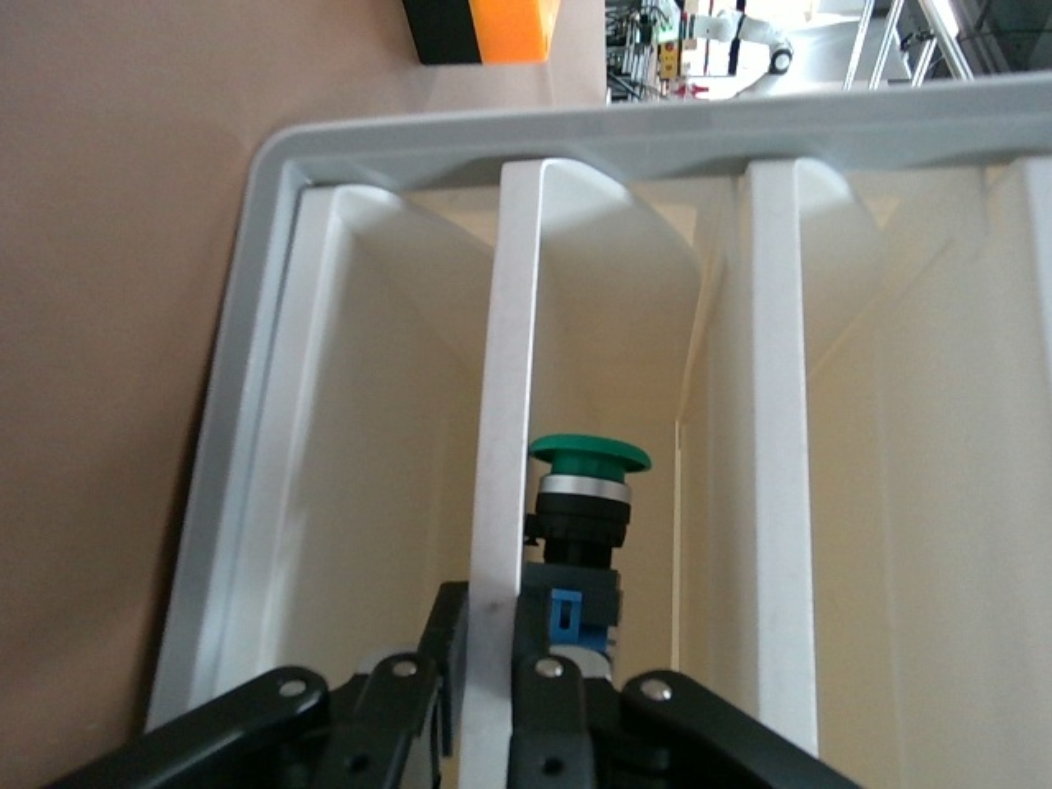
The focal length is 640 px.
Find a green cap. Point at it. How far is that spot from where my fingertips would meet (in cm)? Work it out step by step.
Where the fingertips would meet: at (491, 642), depth ≈ 16.4 cm
Green cap: at (579, 456), depth ≈ 19.4 cm
Forward = object depth − fingertip depth = 19.4 − 16.4 = 3.0 cm
Right of the fingertips ≈ 2.5 cm
Down from the fingertips ≈ -4.6 cm
Straight-line distance = √(forward² + right² + down²) = √(3.0² + 2.5² + (-4.6)²) = 6.0 cm
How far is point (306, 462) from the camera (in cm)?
18.3
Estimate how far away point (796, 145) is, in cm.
16.9
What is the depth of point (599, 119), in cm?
17.3
